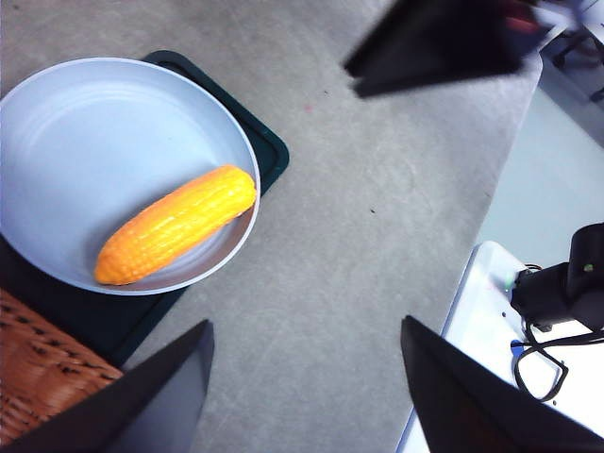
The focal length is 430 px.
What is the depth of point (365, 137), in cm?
50.1
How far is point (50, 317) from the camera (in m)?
0.301
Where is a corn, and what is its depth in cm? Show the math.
Position in the image: (185, 217)
Edge pixels: (95, 278), (247, 174)
Span in the image = √((247 - 95)² + (278 - 174)²) = 184 px
Physical span ≈ 14.0 cm
Distance = focal length · physical span / span in the image = 430 · 14.0 / 184 = 32.7 cm
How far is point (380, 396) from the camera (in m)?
0.390
